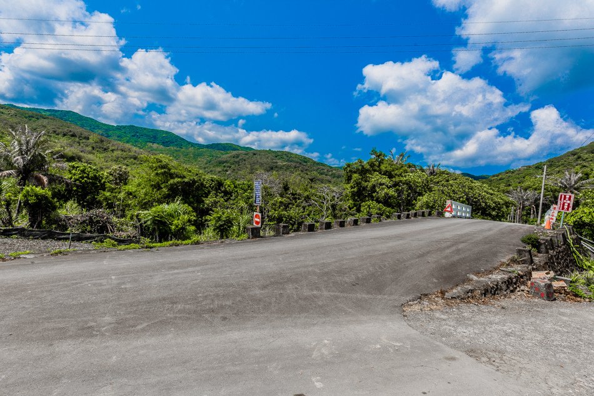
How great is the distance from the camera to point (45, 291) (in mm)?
4793

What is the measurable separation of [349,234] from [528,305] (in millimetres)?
6247

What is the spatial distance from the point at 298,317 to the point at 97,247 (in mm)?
6841

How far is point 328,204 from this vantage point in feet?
75.2

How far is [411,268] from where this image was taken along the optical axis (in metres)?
7.49

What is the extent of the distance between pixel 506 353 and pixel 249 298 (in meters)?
3.92

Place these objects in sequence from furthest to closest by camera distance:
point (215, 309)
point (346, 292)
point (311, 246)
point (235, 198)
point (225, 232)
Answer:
point (235, 198)
point (225, 232)
point (311, 246)
point (346, 292)
point (215, 309)

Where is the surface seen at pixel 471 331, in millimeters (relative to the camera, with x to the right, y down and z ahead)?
(2799, 2140, 4594)

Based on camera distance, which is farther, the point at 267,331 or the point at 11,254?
the point at 11,254

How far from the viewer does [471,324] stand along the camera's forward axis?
15.9 feet

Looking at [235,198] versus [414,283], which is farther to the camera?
[235,198]

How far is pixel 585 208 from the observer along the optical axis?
47.3ft

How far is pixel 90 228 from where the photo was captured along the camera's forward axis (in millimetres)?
13797

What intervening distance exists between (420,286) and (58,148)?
2008cm

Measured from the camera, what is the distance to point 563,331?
4836mm

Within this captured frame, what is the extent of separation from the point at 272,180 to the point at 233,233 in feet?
48.3

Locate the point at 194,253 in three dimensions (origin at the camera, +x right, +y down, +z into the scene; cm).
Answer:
(-281, 152, 780)

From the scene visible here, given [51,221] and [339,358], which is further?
[51,221]

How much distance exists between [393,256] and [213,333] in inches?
237

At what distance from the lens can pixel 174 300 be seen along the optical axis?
15.6 feet

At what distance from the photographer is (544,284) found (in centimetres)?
662

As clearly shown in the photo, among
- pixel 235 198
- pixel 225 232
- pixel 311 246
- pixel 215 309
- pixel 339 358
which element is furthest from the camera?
pixel 235 198

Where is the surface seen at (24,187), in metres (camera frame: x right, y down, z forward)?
(-12.12, -0.44, 12.70)
